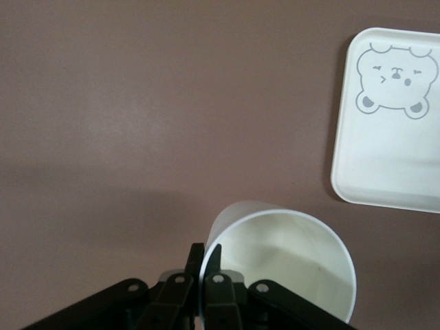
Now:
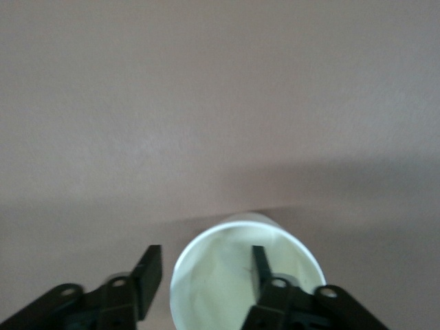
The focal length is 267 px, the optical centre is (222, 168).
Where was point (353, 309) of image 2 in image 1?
on the gripper
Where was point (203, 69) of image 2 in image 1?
[133, 89]
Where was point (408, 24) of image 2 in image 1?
[253, 92]
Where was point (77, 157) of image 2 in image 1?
[46, 124]
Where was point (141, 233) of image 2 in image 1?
[76, 178]
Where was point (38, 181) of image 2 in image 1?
[18, 133]
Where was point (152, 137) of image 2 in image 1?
[94, 123]
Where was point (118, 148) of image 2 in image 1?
[72, 124]
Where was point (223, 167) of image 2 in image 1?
[131, 150]
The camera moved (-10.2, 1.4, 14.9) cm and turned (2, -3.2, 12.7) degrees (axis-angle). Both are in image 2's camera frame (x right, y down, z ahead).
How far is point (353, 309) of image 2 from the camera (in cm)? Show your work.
Match in image 1: it moves with the camera, so can't triangulate
Depth ≈ 9.7 cm
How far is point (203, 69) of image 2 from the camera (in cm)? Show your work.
Match in image 1: (133, 89)
Lens distortion: small
With the camera's turn undone = (133, 89) rotated by (-2, 3.2, -12.7) degrees = (136, 120)
Disparity in x = 136 - 203 = -67 px
Pixels from centre = 136 - 222 = -86 px
Depth = (focal length × move right - pixels from centre × move ahead) / disparity = (267 × (-10.2) - (-86) × 14.9) / (-67) = (-2723.4 - (-1281.4)) / (-67) = -1442 / (-67) = 21.5 cm
